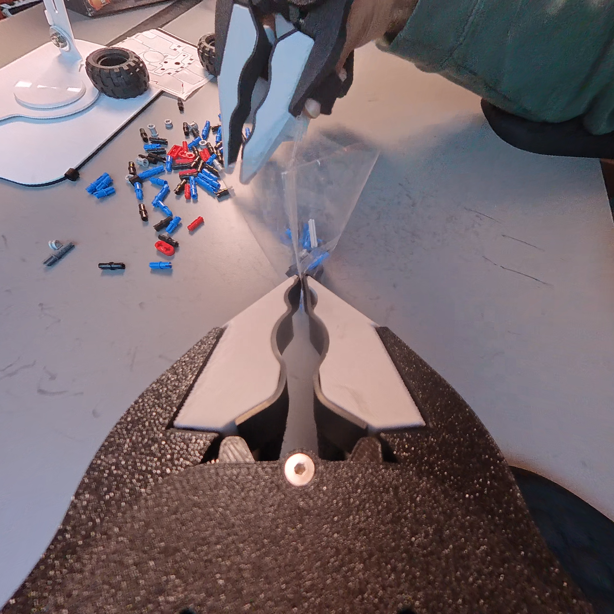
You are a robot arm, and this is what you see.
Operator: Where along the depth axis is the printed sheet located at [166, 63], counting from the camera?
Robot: 31.2 centimetres
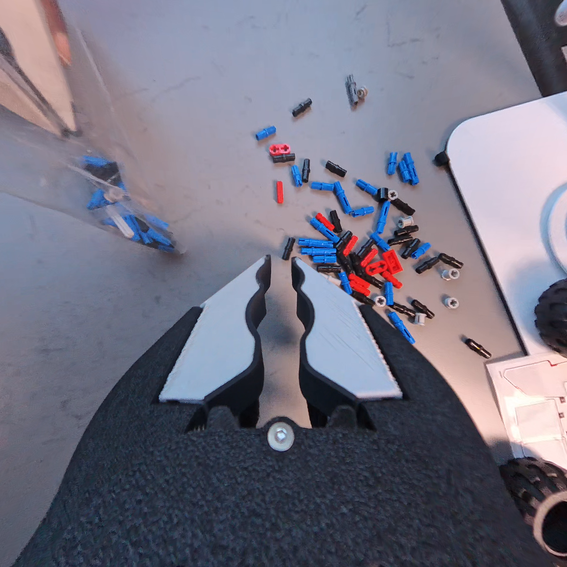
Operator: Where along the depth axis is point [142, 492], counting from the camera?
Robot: 4.4 centimetres
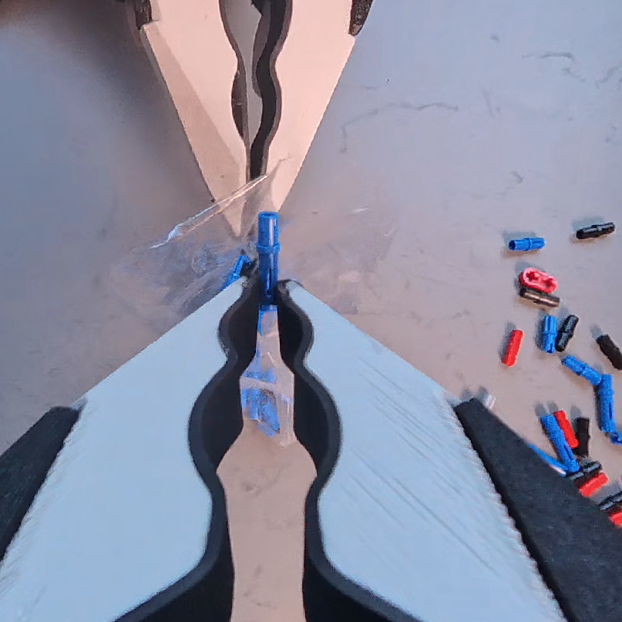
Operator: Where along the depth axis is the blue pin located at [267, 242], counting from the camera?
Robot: 15.1 centimetres
